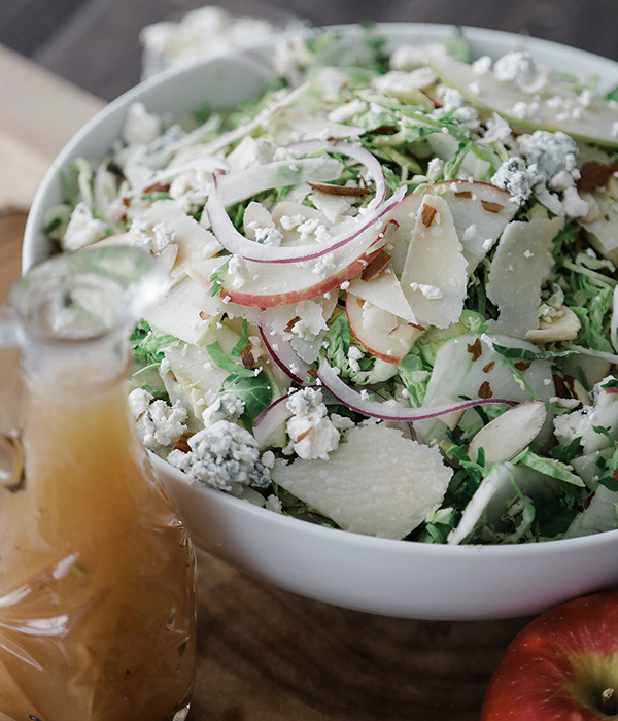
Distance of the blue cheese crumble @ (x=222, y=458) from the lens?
31.1 centimeters.
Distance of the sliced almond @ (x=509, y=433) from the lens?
32.6 centimeters.
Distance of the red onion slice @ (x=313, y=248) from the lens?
33.4 centimeters.
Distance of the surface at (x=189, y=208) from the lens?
36.4 centimeters.
